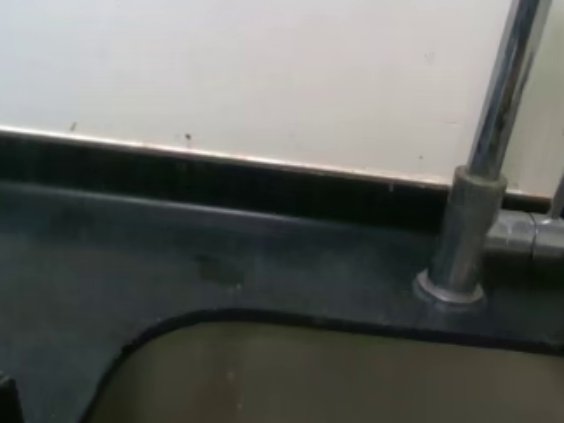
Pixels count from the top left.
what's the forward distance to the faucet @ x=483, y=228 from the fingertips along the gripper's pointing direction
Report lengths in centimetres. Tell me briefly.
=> I'd say 27.8 centimetres.
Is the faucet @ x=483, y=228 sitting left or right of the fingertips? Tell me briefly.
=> Confirmed: right.
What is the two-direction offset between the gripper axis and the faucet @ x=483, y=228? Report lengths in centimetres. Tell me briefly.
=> It's 12.5 centimetres to the right and 12.3 centimetres down.
